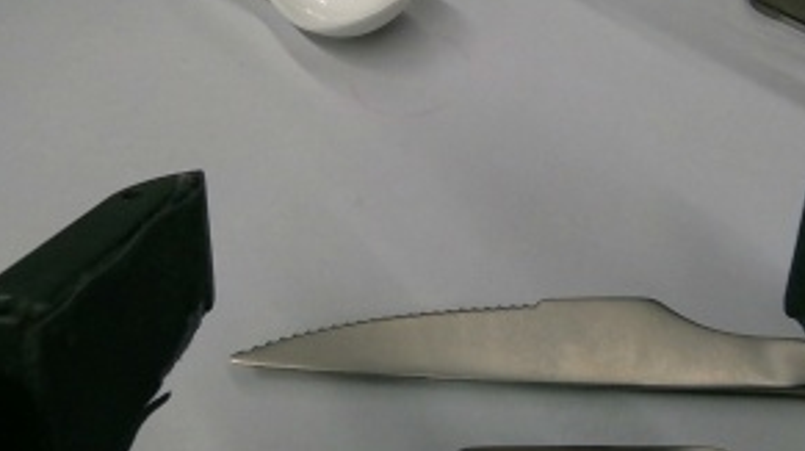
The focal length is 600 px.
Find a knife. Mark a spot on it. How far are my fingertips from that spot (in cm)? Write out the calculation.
Where the fingertips would meet: at (484, 181), depth ~ 11.2 cm
Knife: at (618, 341), depth ~ 13.3 cm
Forward = object depth - fingertip depth = 13.3 - 11.2 = 2.1 cm
Right of the fingertips ~ 3.1 cm
Down from the fingertips ~ 3.7 cm
Straight-line distance = sqrt(forward**2 + right**2 + down**2) = sqrt(2.1**2 + 3.1**2 + 3.7**2) = 5.3 cm
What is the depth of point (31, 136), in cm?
19.7
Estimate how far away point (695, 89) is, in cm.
18.0
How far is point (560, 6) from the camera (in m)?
0.211
